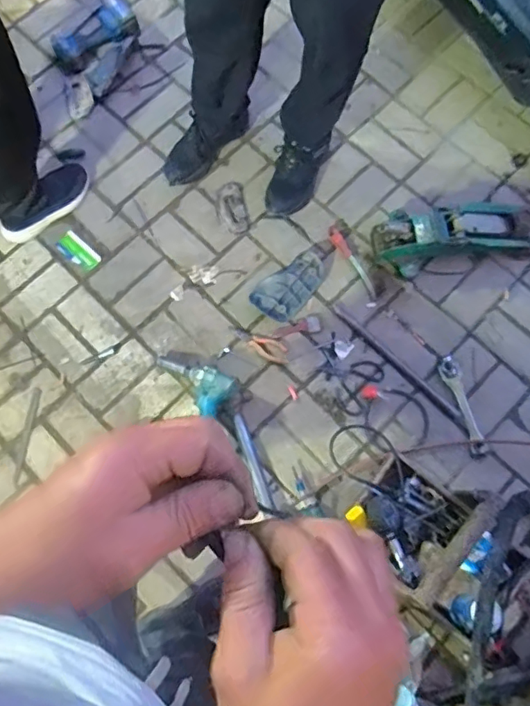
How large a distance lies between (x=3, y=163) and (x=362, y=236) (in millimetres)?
852

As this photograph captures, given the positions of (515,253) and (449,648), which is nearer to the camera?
(449,648)

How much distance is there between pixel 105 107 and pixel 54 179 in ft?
0.889

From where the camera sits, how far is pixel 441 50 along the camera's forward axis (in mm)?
1540

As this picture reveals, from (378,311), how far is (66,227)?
2.711 feet

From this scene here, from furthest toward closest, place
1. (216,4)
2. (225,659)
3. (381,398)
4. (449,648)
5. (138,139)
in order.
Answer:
(138,139), (381,398), (449,648), (216,4), (225,659)

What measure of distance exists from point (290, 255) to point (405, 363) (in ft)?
1.292

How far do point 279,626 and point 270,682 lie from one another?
0.075ft

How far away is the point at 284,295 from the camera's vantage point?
1328mm

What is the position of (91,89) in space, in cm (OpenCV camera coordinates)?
(-48.4, -73.7, 151.7)

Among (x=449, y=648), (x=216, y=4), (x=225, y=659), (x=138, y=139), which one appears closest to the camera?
(x=225, y=659)

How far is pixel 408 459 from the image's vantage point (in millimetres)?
1205

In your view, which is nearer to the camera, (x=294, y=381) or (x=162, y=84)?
(x=294, y=381)

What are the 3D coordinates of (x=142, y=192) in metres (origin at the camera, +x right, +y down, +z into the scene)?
(-0.323, -0.424, 1.433)

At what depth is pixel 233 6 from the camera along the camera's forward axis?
3.325 feet

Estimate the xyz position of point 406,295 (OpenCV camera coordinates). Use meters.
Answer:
(0.351, -0.142, 1.349)

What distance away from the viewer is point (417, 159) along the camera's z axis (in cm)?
144.6

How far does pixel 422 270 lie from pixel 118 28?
1.100 m

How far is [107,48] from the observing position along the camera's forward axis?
1.543 metres

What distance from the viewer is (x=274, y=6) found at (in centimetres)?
154.8

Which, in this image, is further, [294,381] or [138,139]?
[138,139]

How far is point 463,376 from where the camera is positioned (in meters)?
1.296

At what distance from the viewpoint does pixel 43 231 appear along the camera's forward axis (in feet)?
4.572
